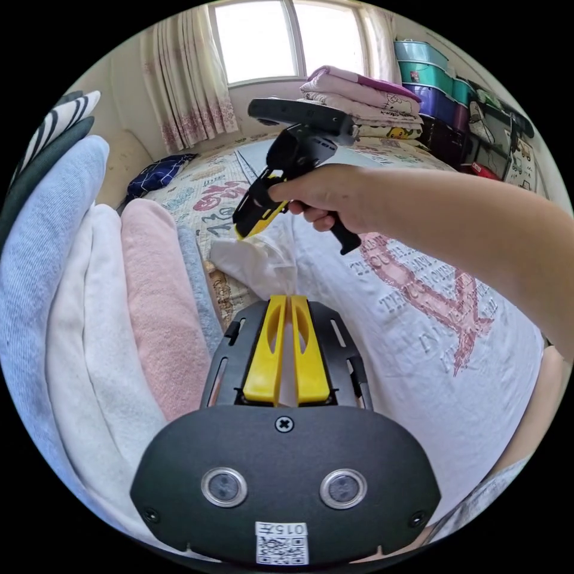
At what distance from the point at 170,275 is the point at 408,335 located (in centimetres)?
28.2

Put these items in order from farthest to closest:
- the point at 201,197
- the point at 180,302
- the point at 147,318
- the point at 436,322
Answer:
1. the point at 201,197
2. the point at 436,322
3. the point at 180,302
4. the point at 147,318

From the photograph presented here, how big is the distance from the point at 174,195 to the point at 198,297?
67.1 cm

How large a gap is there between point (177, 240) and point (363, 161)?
0.70 meters

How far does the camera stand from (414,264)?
233 millimetres

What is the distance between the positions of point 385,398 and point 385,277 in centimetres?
16.9

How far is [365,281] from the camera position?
0.23 metres

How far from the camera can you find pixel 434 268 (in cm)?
22.5

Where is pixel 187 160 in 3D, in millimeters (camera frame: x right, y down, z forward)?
(-811, -1063, 954)

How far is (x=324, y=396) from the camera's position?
0.06m

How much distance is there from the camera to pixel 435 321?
0.18 meters

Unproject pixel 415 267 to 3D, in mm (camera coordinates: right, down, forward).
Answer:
(211, -41, 230)

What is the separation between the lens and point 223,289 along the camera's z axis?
0.921 feet

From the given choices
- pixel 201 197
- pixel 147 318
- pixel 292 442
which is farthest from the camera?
pixel 201 197

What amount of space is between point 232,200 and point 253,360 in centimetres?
48.7

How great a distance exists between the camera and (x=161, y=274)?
127 millimetres

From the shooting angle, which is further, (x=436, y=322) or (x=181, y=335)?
(x=436, y=322)

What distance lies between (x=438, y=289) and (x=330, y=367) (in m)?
0.26

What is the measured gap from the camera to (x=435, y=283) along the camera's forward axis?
0.691 feet

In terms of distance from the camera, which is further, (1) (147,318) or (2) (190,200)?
(2) (190,200)

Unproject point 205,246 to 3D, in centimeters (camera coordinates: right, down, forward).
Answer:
(-19.2, -10.8, 35.5)

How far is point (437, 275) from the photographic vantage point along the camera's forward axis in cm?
21.7

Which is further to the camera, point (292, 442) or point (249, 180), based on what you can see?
point (249, 180)
